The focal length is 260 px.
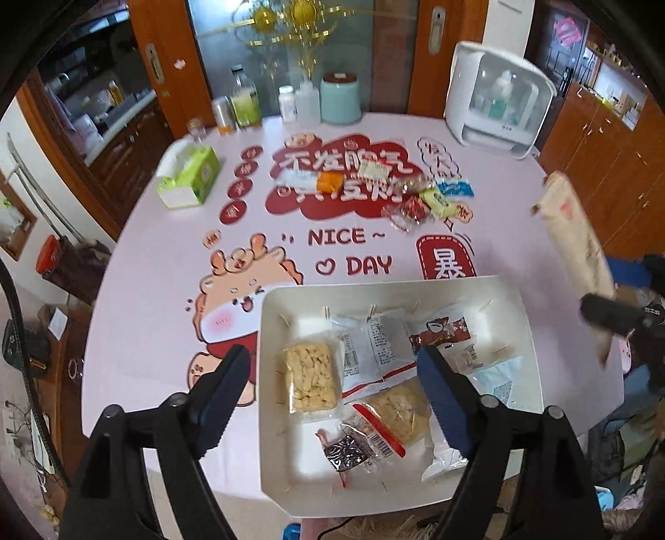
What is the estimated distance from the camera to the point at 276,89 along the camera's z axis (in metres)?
0.584

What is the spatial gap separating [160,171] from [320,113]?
16.94 inches

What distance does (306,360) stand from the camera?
28.8 centimetres

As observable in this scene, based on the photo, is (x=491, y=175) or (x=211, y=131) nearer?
(x=491, y=175)

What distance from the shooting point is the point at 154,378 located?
0.304 m

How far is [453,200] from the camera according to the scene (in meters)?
0.450

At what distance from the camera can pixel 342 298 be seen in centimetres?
30.0

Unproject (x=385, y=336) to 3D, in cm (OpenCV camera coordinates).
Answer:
(6.1, 6.1, 27.3)

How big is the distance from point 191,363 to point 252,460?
0.161 meters

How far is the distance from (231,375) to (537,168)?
0.881 meters

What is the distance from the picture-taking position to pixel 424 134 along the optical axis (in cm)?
57.1

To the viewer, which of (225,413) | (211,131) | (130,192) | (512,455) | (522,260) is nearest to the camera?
(225,413)

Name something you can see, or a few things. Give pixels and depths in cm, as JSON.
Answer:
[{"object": "green tissue box", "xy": [187, 179], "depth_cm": 41.5}, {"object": "teal canister", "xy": [340, 98], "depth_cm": 51.6}, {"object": "white appliance", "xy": [495, 100], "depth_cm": 41.5}, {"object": "white tray", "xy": [515, 299], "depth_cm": 26.3}, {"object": "pink tablecloth", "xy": [166, 266], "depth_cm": 39.7}, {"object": "puffed rice bar", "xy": [312, 380], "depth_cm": 28.0}]

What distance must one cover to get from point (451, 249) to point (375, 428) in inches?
11.95

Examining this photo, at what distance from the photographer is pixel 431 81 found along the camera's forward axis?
52.8 cm

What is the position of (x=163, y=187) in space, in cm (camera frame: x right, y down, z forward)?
(-33.9, -19.0, 41.2)

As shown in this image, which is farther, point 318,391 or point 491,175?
point 491,175

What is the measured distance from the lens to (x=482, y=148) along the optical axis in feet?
1.770
